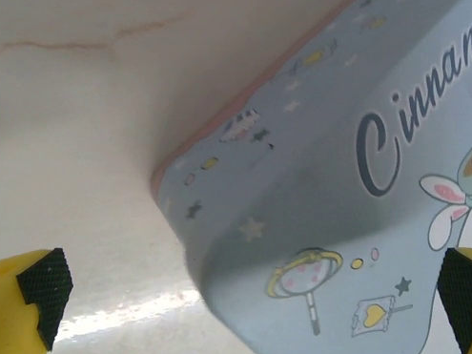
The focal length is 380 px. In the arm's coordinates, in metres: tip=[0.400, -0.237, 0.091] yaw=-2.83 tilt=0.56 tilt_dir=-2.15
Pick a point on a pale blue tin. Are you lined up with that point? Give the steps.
Pale blue tin: pixel (321, 215)
Going straight down, the gripper lands at: (251, 267)
Offset right in the picture ≈ 0.012 m
Offset up in the picture ≈ 0.016 m
Picture right, in the arm's axes = (cos(yaw), sin(yaw)) = (cos(-2.83), sin(-2.83)) = (-0.952, -0.307)
Picture up, in the arm's axes = (-sin(yaw), cos(yaw)) = (0.307, -0.952)
Move = offset right × picture right + offset up × picture up = 0.012 × (-0.952, -0.307) + 0.016 × (0.307, -0.952) = (-0.007, -0.019) m
Goal = tip + move = (0.400, -0.237) + (-0.007, -0.019) = (0.393, -0.256) m
Length of the move = √((-0.007)² + (-0.019)²) = 0.02025 m
Lined up (within 0.02 m)? 0.02025 ≥ 0.02, so no
